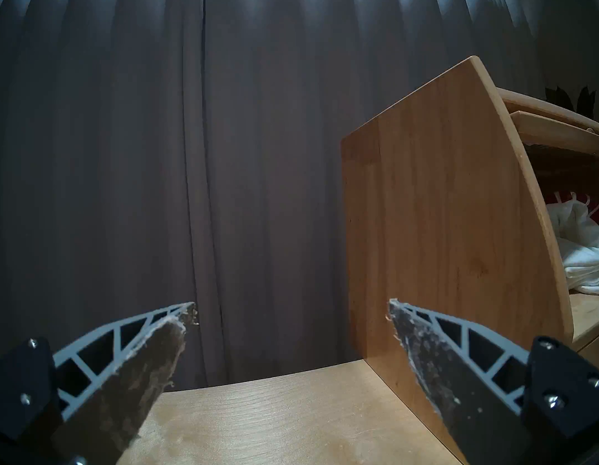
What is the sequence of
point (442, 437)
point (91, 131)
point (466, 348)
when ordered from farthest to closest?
point (91, 131)
point (442, 437)
point (466, 348)

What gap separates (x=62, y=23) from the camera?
0.749 m

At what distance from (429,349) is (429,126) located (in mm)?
252

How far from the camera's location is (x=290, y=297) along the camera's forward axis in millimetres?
1003

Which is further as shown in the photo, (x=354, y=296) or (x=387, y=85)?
(x=387, y=85)

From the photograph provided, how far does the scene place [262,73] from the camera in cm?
96.2

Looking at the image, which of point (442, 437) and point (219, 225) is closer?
point (442, 437)

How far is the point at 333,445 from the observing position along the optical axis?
27.9cm

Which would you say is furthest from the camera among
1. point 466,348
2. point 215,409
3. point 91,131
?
point 91,131

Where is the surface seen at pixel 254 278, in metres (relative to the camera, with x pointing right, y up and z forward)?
(-0.163, -0.165, 0.973)

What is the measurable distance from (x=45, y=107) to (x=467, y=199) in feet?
4.045

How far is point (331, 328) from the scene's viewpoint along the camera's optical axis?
3.415ft

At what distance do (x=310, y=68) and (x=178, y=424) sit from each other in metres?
1.136

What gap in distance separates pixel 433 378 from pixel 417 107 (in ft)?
0.928

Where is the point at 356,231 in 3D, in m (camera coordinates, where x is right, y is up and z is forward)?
(0.096, 0.001, 0.452)

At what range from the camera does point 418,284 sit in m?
0.301

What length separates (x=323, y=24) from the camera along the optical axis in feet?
3.308

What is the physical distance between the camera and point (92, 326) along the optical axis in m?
0.832

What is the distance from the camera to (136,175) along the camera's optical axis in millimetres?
847

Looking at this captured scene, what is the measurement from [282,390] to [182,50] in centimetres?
105.0

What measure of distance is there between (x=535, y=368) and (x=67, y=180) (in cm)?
113.4

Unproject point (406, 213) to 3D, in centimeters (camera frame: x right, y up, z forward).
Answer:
(12.7, 2.3, 31.5)
